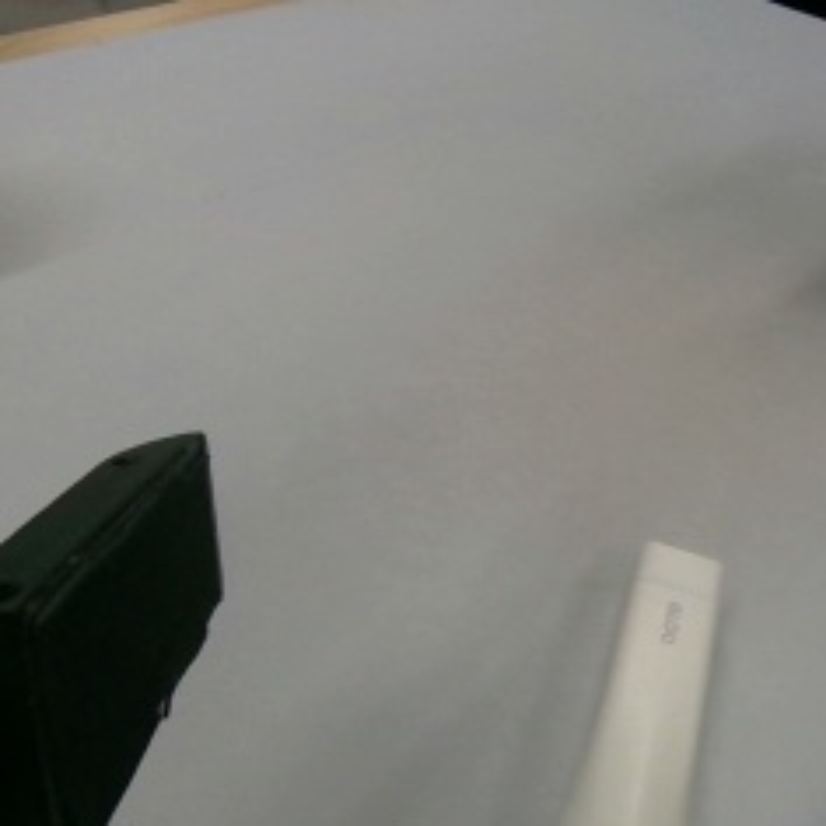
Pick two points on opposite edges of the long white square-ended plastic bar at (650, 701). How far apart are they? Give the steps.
Actual size ≈ 1.9 cm
Edges: (608, 689), (702, 717)
Apparent size = √((702 − 608)² + (717 − 689)²) = 98 px
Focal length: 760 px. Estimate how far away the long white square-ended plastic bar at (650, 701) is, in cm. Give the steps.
Depth = focal length × actual size ÷ apparent size = 760 × 1.9 ÷ 98 = 14.7 cm
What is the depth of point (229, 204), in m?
0.30
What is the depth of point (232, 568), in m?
0.19
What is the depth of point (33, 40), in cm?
44.5
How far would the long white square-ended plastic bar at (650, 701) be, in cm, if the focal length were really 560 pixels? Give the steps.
Depth = focal length × actual size ÷ apparent size = 560 × 1.9 ÷ 98 = 10.9 cm
